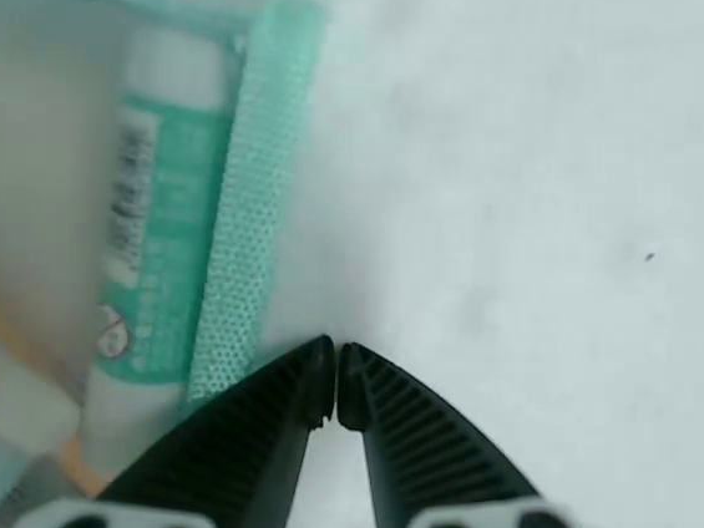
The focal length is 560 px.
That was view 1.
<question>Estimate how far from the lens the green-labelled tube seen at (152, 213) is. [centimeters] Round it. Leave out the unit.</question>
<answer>13</answer>
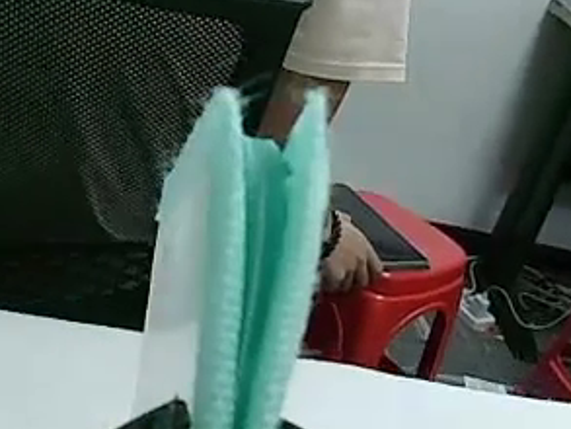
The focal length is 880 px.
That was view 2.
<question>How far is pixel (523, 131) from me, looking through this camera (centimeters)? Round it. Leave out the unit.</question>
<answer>246</answer>
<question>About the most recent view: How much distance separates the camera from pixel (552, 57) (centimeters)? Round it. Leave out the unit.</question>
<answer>238</answer>
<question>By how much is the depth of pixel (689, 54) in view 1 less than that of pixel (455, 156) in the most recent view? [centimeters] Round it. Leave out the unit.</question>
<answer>234</answer>
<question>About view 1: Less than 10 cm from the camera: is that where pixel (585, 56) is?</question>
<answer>no</answer>
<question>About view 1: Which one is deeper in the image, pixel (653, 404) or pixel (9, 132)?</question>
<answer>pixel (653, 404)</answer>
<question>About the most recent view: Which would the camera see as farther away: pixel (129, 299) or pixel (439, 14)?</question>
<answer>pixel (439, 14)</answer>
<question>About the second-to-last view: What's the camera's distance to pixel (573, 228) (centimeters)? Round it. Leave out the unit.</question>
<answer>15</answer>
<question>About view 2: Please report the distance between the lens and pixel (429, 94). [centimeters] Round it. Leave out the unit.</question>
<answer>239</answer>
